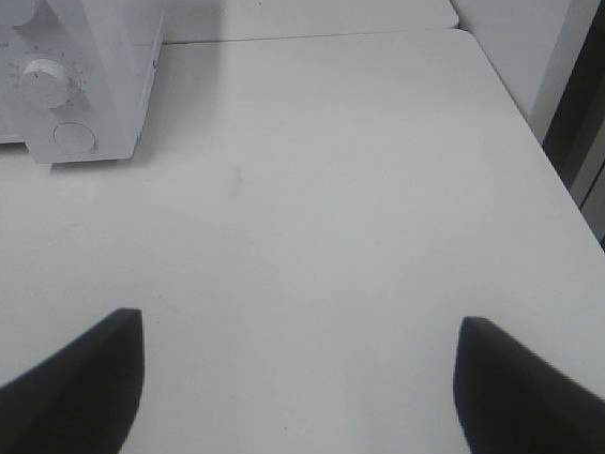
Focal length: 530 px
Ranking pixel x=114, y=346 and pixel x=13, y=214 by distance from the camera, which comes out farther? pixel x=13, y=214
Is pixel x=528, y=442 less than 7 centimeters out from the lens? no
From where the camera is, is pixel x=59, y=403 the more distant one compared to pixel x=199, y=439? no
Let me know the depth of pixel x=156, y=218. (Unit: centimeters) Round it. 49
What distance is pixel x=481, y=280 from the camera at (centimeters)? Round it. 43
How far is pixel x=528, y=442 away from pixel x=156, y=218 (centimeters)? Round it. 44
